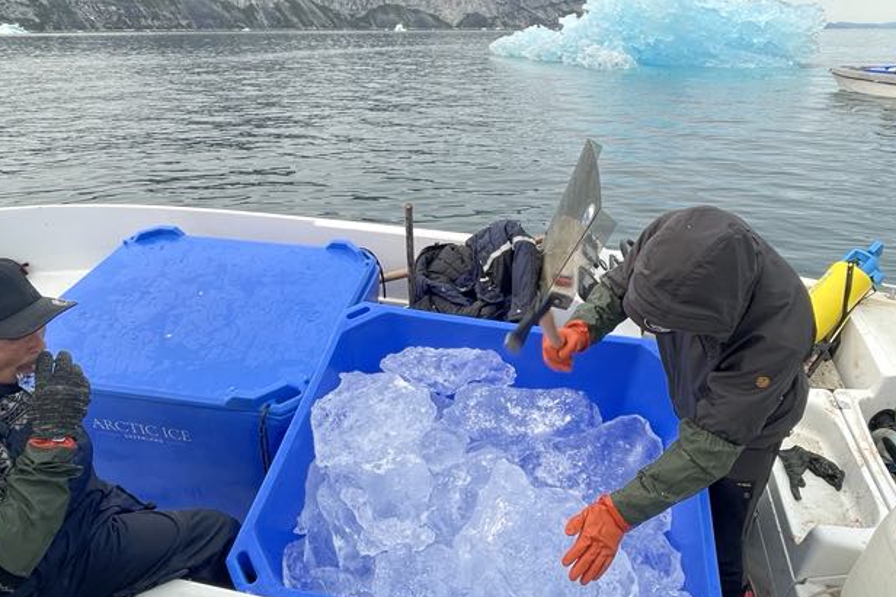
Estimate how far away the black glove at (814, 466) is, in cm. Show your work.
Edges: (788, 484), (844, 471)
Physical size ≈ 27.4 cm
Apparent size = sqrt((844 - 788)^2 + (484 - 471)^2) = 57 px
Focal length ≈ 640 px
Depth = focal length * physical size / apparent size = 640 * 27.4 / 57 = 307.6 cm
